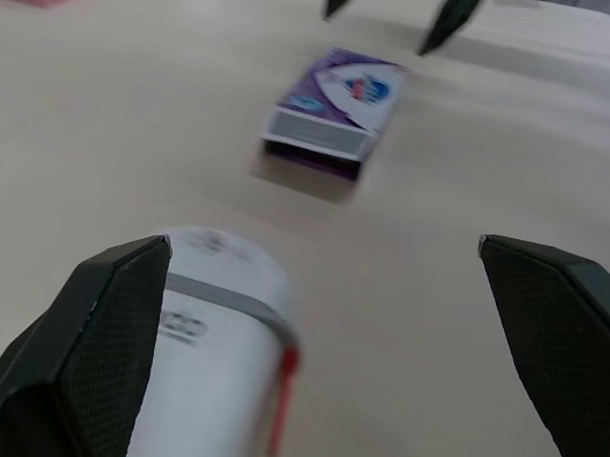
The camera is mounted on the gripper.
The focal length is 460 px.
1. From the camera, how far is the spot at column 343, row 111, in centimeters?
25.7 cm
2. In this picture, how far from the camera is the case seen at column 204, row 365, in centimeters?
12.3 cm
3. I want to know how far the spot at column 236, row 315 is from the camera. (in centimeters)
13.9 cm
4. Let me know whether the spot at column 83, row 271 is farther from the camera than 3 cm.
Yes
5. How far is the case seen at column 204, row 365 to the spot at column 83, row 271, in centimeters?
6.0 cm
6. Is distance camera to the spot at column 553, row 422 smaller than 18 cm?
Yes
